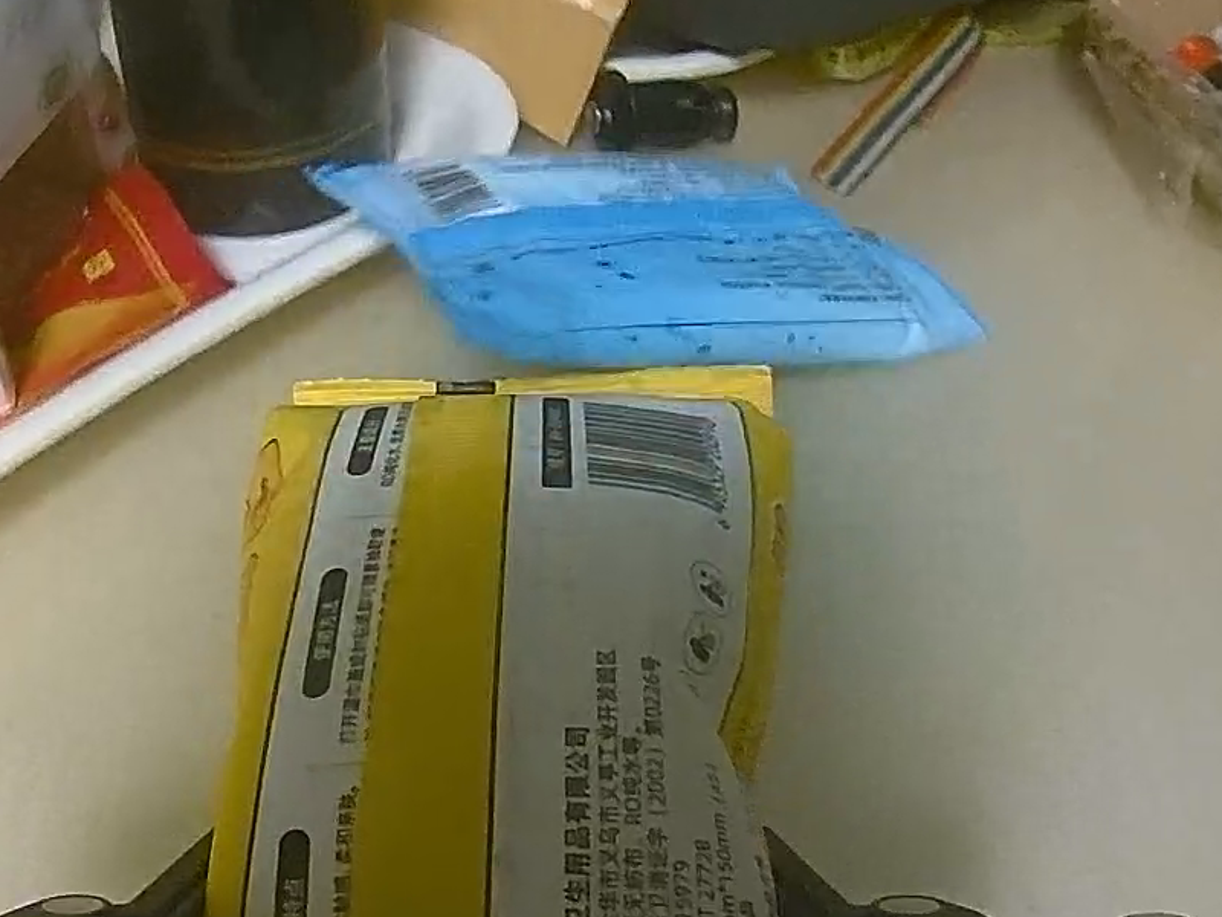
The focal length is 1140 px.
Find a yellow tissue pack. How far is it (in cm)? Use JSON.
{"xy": [491, 905], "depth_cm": 11.0}
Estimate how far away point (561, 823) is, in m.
0.117
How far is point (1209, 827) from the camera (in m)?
0.169
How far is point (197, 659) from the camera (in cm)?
19.0
